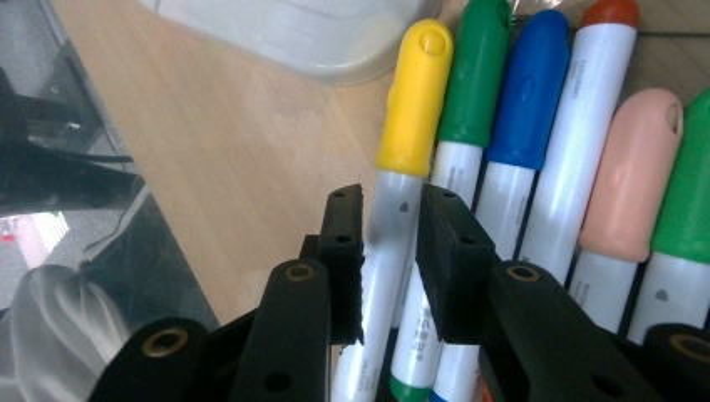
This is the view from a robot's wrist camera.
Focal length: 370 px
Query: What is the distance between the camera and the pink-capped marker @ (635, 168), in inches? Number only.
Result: 3.9
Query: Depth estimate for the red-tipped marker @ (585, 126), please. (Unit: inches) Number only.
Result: 4.1
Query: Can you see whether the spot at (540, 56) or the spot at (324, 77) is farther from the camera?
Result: spot at (324, 77)
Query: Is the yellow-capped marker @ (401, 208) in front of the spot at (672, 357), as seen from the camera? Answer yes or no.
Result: no
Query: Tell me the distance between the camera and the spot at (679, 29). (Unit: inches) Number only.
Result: 4.3
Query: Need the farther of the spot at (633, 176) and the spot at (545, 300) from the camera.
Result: spot at (633, 176)
